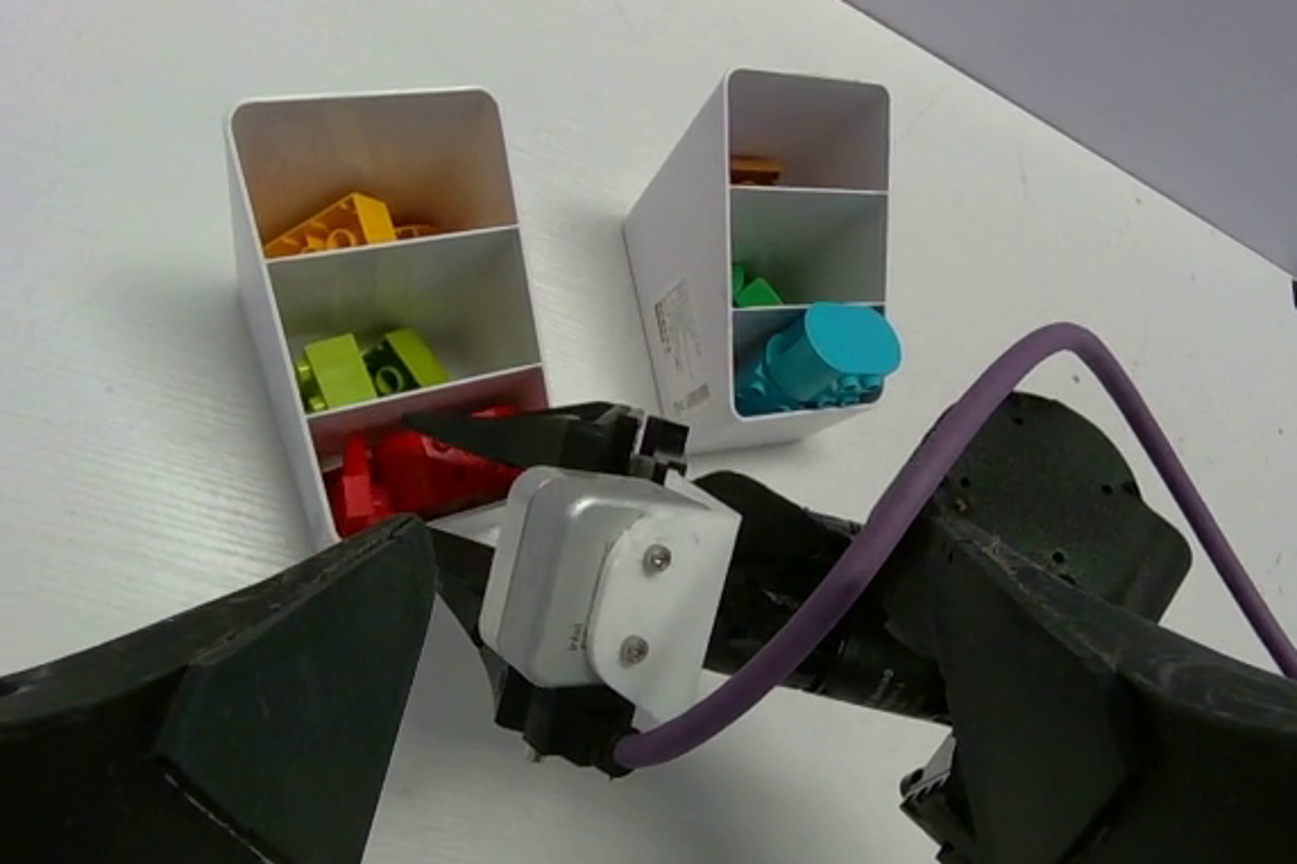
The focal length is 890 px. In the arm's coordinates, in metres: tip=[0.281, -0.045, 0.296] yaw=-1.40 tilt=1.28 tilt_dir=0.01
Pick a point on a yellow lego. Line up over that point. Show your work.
Yellow lego: pixel (354, 218)
Where the gripper would land: (604, 572)
Offset right in the image ≈ -0.048 m
Offset up in the image ≈ 0.170 m
Image right, in the arm's axes = (cos(yaw), sin(yaw)) = (cos(-1.40), sin(-1.40)) = (0.170, -0.985)
Image up, in the arm's axes = (-sin(yaw), cos(yaw)) = (0.985, 0.170)
Move = offset right × image right + offset up × image up = -0.048 × (0.170, -0.985) + 0.170 × (0.985, 0.170) = (0.159, 0.076) m
New position = tip + move = (0.281, -0.045) + (0.159, 0.076) = (0.440, 0.031) m
Distance to move = √(0.159² + 0.076²) = 0.176 m
Lined up to begin with (within 0.02 m)? 0.176 ≥ 0.02, so no
